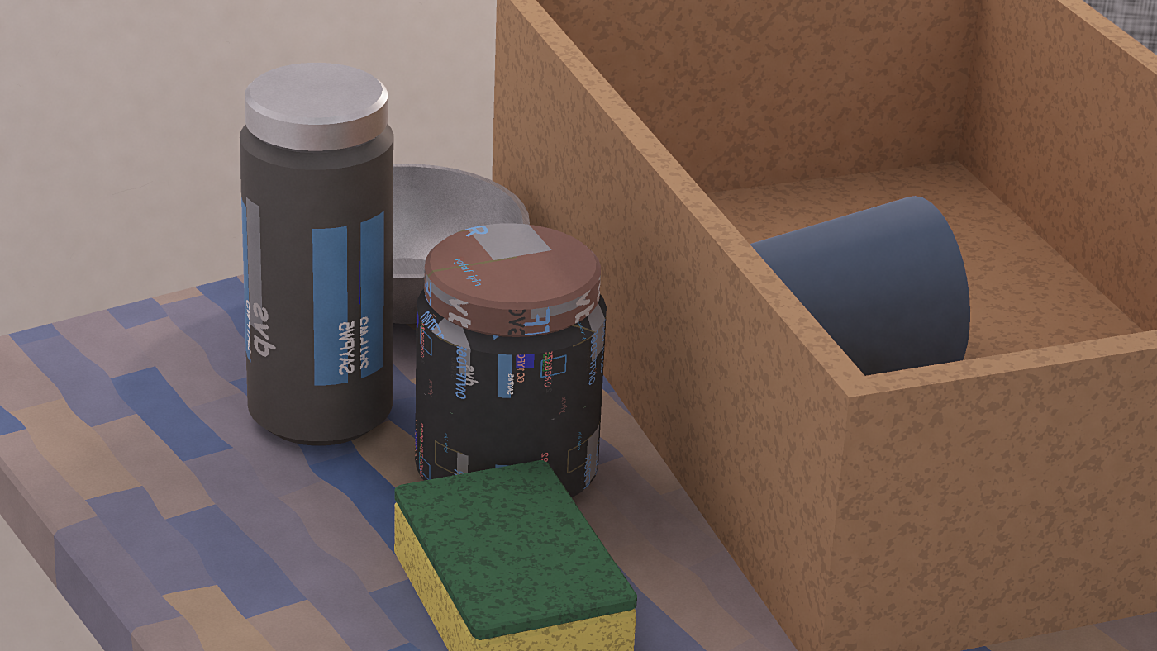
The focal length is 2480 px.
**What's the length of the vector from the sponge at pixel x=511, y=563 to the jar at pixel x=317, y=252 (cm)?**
Around 15.5 cm

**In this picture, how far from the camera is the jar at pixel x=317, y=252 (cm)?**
Around 97.0 cm

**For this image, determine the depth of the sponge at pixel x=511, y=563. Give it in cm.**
Around 90.0 cm

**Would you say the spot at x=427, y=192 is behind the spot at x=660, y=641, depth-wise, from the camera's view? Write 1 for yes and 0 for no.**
1

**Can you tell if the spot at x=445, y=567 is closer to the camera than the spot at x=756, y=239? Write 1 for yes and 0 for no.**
1

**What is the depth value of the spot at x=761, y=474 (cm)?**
Around 92.4 cm

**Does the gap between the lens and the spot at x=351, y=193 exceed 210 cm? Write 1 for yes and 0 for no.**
0

